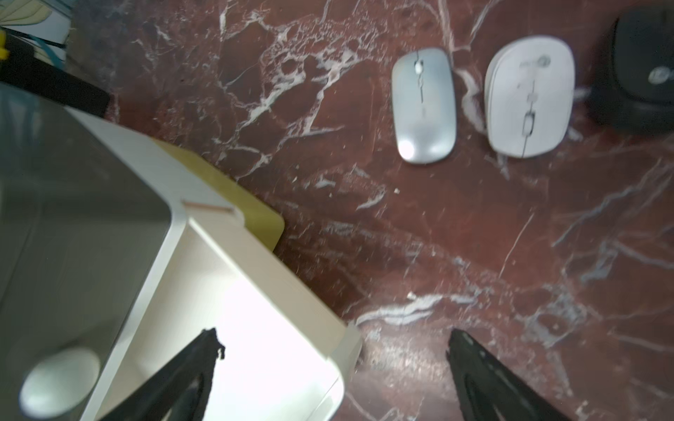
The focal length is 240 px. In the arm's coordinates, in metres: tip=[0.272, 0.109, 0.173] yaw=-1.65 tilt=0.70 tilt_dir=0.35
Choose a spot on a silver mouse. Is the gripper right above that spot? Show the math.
Silver mouse: pixel (422, 85)
Spot straight below the gripper: (384, 285)
Gap right in the picture ~ 0.046 m
Gap up in the picture ~ 0.181 m
Picture right, in the arm's axes = (cos(yaw), sin(yaw)) = (cos(-1.65), sin(-1.65)) = (-0.079, -0.997)
Picture up, in the arm's axes = (-sin(yaw), cos(yaw)) = (0.997, -0.079)
Move = gap right * picture right + gap up * picture up = 0.046 * (-0.079, -0.997) + 0.181 * (0.997, -0.079) = (0.177, -0.060) m
New position = tip + move = (0.272, 0.109) + (0.177, -0.060) = (0.449, 0.049) m
Length of the move = sqrt(0.177**2 + (-0.060)**2) = 0.187 m
Lined up (within 0.02 m)? 0.187 >= 0.02, so no
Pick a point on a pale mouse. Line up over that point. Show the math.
Pale mouse: pixel (530, 79)
Spot straight below the gripper: (384, 285)
Gap right in the picture ~ 0.127 m
Gap up in the picture ~ 0.164 m
Picture right, in the arm's axes = (cos(yaw), sin(yaw)) = (cos(-1.65), sin(-1.65)) = (-0.079, -0.997)
Picture up, in the arm's axes = (-sin(yaw), cos(yaw)) = (0.997, -0.079)
Move = gap right * picture right + gap up * picture up = 0.127 * (-0.079, -0.997) + 0.164 * (0.997, -0.079) = (0.153, -0.140) m
New position = tip + move = (0.272, 0.109) + (0.153, -0.140) = (0.425, -0.031) m
Length of the move = sqrt(0.153**2 + (-0.140)**2) = 0.207 m
Lined up before the move (within 0.02 m)? 0.207 >= 0.02, so no
